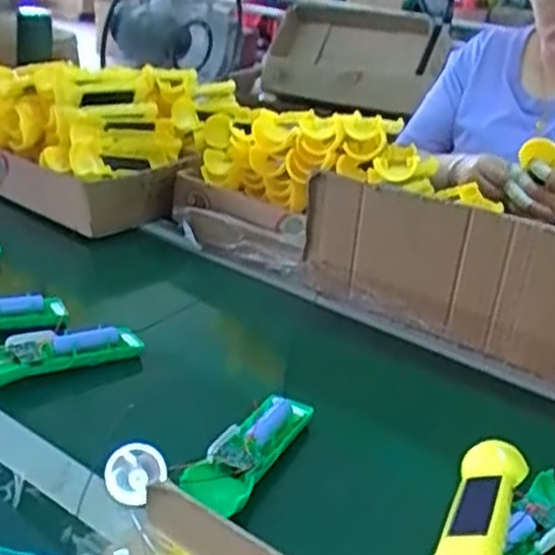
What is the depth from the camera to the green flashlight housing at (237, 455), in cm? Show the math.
Edges: (288, 398), (205, 506)
Real size across the line of sight ~ 11.1 cm
Apparent size = sqrt((288 - 205)**2 + (506 - 398)**2) = 136 px
Focal length ~ 780 px
Depth = focal length * real size / apparent size = 780 * 11.1 / 136 = 63.7 cm
